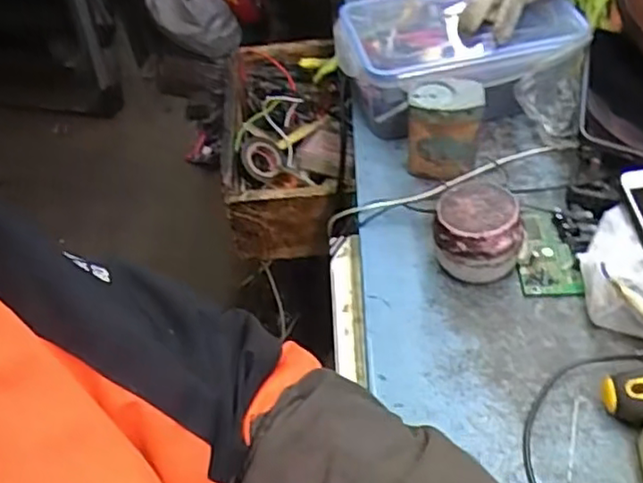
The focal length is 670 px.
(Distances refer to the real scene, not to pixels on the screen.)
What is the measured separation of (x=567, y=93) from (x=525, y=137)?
5.2 cm

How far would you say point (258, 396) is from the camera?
36.1cm

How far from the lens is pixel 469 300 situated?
49.0 cm

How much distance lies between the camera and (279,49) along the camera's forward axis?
852mm

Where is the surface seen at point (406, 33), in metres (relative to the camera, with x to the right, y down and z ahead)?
(0.077, -0.187, 0.600)

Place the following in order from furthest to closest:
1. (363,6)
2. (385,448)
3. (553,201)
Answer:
(363,6), (553,201), (385,448)

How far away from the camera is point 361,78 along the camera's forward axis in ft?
1.863

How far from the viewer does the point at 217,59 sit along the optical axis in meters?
1.718

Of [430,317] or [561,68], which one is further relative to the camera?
[561,68]

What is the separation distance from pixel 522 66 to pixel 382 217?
0.179 meters

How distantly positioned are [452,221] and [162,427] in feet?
0.871

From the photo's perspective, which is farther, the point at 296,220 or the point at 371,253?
the point at 296,220

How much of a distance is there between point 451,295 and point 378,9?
0.293 m

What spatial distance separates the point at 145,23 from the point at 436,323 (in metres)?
1.747

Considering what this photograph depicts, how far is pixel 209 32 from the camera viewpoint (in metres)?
1.614

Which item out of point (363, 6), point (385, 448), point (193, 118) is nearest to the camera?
point (385, 448)

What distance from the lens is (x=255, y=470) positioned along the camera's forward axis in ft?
1.114

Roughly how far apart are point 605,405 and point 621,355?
40 millimetres

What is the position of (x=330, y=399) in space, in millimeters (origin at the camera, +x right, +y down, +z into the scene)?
(5, 85, 360)

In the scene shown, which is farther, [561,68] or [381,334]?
[561,68]

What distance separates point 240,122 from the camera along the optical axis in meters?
0.802

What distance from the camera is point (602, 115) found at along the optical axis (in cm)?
58.2

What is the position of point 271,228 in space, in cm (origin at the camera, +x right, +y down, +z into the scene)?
(-5.5, -1.4, 72.2)
